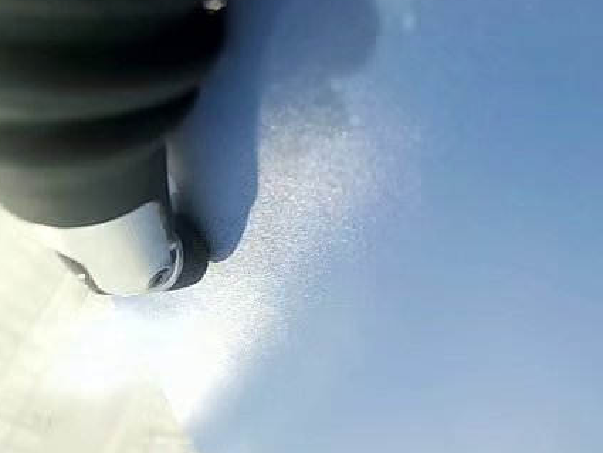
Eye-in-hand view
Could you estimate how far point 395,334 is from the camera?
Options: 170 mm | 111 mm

111 mm

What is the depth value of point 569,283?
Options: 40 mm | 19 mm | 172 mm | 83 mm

83 mm

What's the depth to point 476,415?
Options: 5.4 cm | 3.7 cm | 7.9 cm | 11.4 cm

11.4 cm

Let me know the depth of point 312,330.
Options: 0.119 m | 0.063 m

0.119 m

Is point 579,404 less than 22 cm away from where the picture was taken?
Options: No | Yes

Yes

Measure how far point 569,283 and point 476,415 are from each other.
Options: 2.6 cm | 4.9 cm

4.9 cm

